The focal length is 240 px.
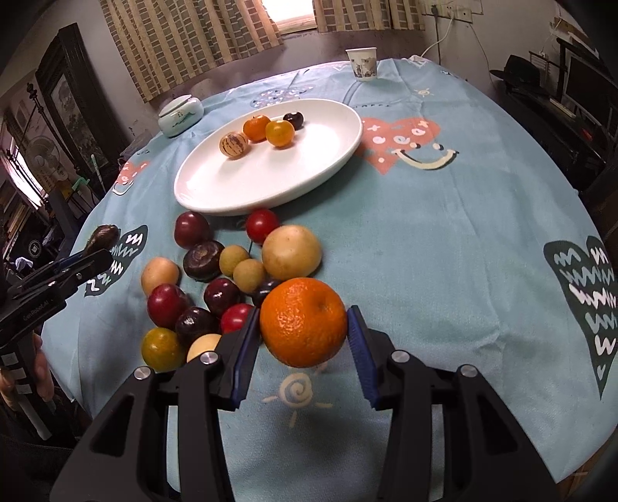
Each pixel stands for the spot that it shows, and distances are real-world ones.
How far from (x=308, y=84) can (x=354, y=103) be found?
8.38 inches

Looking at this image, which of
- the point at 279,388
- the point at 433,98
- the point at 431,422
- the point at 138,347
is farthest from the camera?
the point at 433,98

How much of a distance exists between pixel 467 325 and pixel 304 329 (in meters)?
0.11

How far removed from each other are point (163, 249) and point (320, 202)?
196mm

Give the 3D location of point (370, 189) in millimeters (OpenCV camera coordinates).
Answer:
(65, -63, 225)

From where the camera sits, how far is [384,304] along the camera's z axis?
15.7 centimetres

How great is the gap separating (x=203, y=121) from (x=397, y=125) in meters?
0.48

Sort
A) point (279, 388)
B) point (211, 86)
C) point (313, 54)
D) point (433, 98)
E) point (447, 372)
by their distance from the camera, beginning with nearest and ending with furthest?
point (447, 372) < point (279, 388) < point (433, 98) < point (313, 54) < point (211, 86)

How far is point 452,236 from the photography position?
0.557 ft

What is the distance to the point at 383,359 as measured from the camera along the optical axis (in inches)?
2.94

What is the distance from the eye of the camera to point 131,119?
1.14 m

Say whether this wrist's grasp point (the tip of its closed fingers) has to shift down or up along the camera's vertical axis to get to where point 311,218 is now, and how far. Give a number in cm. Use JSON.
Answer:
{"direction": "up", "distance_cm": 6.9}

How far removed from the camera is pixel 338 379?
135 millimetres

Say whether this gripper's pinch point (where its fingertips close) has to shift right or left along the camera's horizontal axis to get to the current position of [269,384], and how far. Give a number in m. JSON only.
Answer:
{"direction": "left", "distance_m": 0.026}

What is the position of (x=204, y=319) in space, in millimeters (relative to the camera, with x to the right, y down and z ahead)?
(-76, 50, 161)

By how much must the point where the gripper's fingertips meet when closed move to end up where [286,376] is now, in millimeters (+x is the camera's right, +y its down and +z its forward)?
(-14, 47, 15)

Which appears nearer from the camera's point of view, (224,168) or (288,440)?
(288,440)

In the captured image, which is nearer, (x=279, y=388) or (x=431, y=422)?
(x=431, y=422)

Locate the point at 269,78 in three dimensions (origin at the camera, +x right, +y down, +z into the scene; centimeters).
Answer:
(-11.5, -54.6, 59.4)

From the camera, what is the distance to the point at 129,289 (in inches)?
9.03

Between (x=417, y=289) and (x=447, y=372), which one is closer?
(x=447, y=372)

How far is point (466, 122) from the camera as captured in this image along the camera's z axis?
0.24 meters

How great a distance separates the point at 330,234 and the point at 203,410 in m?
0.17

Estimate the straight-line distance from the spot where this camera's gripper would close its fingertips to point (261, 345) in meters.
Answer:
0.05

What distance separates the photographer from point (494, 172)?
0.19 metres

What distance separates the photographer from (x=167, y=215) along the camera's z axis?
0.966ft

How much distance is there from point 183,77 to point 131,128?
0.67 meters
